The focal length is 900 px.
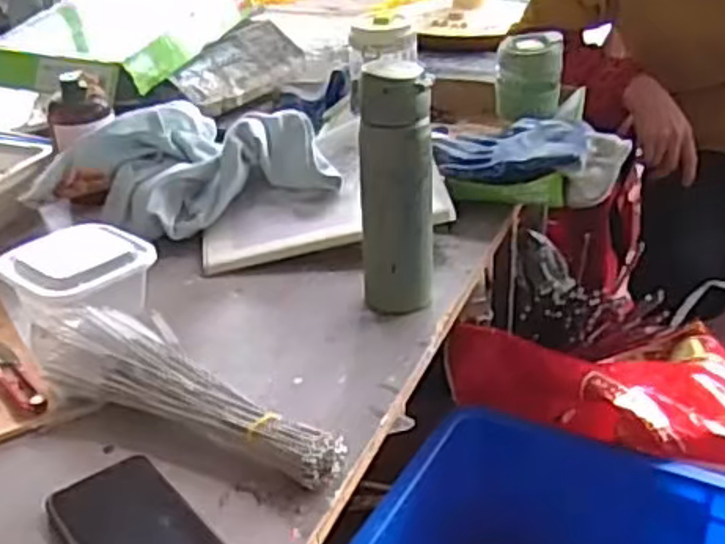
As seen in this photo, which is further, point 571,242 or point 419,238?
point 571,242

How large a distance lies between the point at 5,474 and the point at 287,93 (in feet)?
2.330

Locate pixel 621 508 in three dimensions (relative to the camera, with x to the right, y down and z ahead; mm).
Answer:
(254, 231, 875)

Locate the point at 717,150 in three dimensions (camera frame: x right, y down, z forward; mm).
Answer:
(526, -180, 1317)

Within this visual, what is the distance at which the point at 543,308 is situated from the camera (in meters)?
0.890

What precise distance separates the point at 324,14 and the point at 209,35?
0.593 meters

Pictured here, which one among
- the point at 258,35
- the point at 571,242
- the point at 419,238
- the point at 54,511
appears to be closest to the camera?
the point at 54,511

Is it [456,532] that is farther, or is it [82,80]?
[82,80]

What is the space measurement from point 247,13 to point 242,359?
0.743m

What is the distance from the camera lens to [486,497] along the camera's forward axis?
0.896 metres

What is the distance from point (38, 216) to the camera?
40.24 inches

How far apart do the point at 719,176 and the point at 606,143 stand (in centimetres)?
44.7

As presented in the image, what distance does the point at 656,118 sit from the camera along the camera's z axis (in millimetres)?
1206

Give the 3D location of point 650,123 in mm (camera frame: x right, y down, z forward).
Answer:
(391, -202, 1211)

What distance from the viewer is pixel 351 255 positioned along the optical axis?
91.0 cm

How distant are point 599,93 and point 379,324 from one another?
607 mm

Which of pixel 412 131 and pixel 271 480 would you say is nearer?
pixel 271 480

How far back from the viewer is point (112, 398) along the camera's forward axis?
0.685 metres

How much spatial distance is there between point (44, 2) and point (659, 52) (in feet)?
3.262

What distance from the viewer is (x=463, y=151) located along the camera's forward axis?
3.267 ft

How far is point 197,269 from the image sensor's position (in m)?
0.911

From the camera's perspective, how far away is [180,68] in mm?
1217

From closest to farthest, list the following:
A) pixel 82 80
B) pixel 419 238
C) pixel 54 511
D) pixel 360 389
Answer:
pixel 54 511 → pixel 360 389 → pixel 419 238 → pixel 82 80
